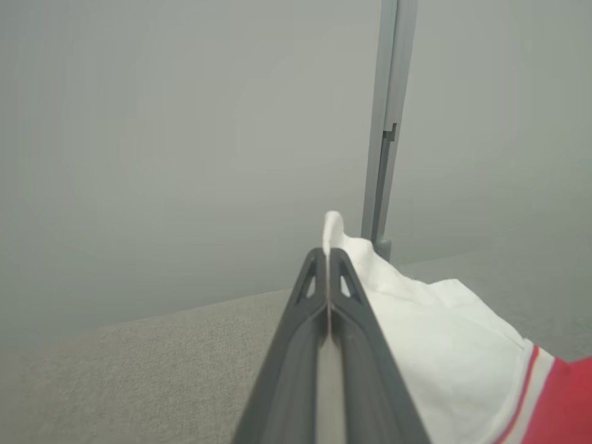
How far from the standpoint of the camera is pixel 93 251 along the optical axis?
0.541 metres

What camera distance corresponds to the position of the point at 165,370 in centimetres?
25.1

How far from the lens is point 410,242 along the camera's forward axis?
72.3 centimetres

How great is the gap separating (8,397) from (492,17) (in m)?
0.857

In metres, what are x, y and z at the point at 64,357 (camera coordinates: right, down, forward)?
(-0.203, 0.120, 0.277)

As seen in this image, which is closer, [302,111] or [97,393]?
[97,393]

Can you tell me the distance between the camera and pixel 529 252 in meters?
0.406

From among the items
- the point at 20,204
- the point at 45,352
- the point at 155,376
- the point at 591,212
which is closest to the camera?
the point at 155,376

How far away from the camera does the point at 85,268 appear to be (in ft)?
1.796

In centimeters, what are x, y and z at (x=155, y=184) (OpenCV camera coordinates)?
(-22.6, -6.1, 52.2)

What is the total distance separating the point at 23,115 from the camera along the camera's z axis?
44.5cm

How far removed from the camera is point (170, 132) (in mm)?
497

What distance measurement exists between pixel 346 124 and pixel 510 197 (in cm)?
52.0

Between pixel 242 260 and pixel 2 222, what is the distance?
369 millimetres

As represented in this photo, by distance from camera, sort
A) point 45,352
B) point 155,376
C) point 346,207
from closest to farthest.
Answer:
point 155,376, point 45,352, point 346,207

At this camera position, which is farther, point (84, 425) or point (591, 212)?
point (591, 212)

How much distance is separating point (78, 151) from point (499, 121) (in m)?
0.804

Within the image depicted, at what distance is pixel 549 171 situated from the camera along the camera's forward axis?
2.415 feet

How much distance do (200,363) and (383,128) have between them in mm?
514

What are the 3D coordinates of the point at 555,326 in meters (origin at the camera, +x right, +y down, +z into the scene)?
(0.254, 0.102, 0.257)

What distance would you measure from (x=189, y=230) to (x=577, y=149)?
998mm

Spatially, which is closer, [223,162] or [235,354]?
[235,354]

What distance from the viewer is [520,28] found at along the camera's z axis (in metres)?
0.560
